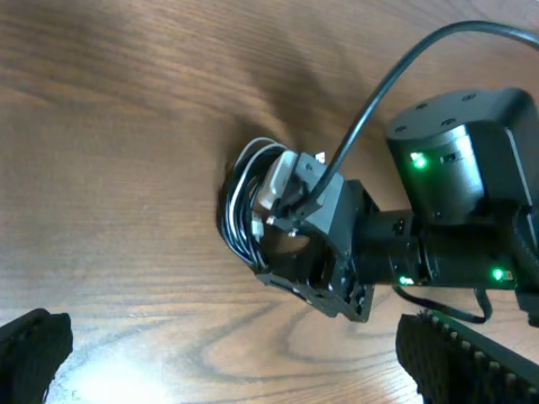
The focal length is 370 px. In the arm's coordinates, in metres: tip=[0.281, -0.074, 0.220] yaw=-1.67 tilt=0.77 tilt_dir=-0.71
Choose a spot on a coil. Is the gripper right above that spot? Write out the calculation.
Coil: at (241, 210)
Going straight down, the gripper lands at: (95, 281)
Offset right in the image ≈ 0.115 m
Offset up in the image ≈ 0.063 m
Image right, in the arm's axes = (cos(yaw), sin(yaw)) = (cos(-1.67), sin(-1.67)) = (-0.099, -0.995)
Image up, in the arm's axes = (-sin(yaw), cos(yaw)) = (0.995, -0.099)
Move = offset right * image right + offset up * image up = 0.115 * (-0.099, -0.995) + 0.063 * (0.995, -0.099) = (0.051, -0.121) m
Goal = tip + move = (0.281, -0.074) + (0.051, -0.121) = (0.332, -0.195) m
Length of the move = sqrt(0.051^2 + (-0.121)^2) = 0.131 m
Lined up (within 0.02 m)? 0.131 >= 0.02, so no
